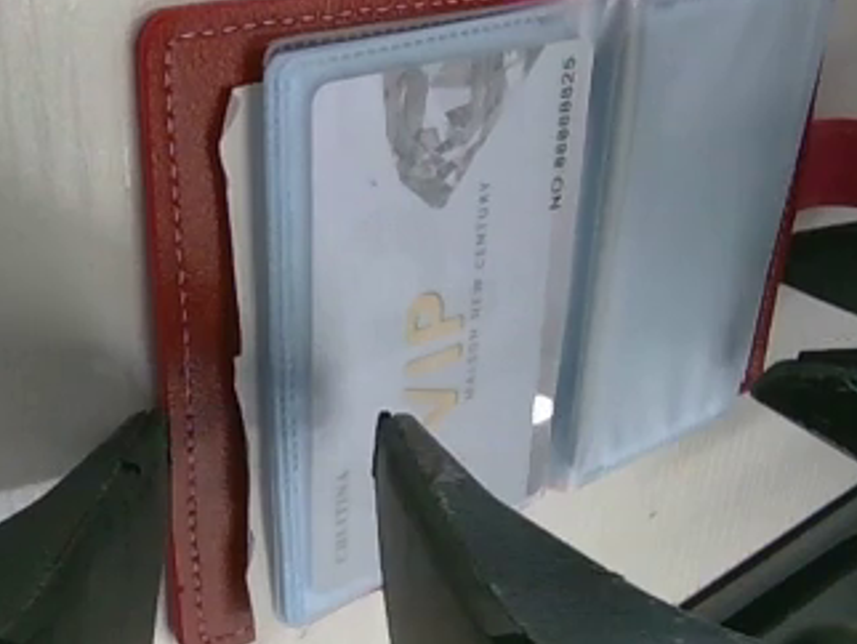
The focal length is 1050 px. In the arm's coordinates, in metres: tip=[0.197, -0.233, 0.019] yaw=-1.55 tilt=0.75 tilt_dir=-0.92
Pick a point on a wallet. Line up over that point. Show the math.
Wallet: pixel (200, 51)
Going straight down, the gripper lands at: (246, 418)
Offset right in the image ≈ -0.004 m
Offset up in the image ≈ 0.053 m
Image right, in the arm's axes = (cos(yaw), sin(yaw)) = (cos(-1.55), sin(-1.55)) = (0.021, -1.000)
Image up, in the arm's axes = (-sin(yaw), cos(yaw)) = (1.000, 0.021)
Move = offset right × image right + offset up × image up = -0.004 × (0.021, -1.000) + 0.053 × (1.000, 0.021) = (0.053, 0.005) m
Target = tip + move = (0.197, -0.233) + (0.053, 0.005) = (0.250, -0.228) m
Length of the move = √(0.053² + 0.005²) = 0.053 m
Lined up before the move (within 0.02 m)? 0.053 ≥ 0.02, so no
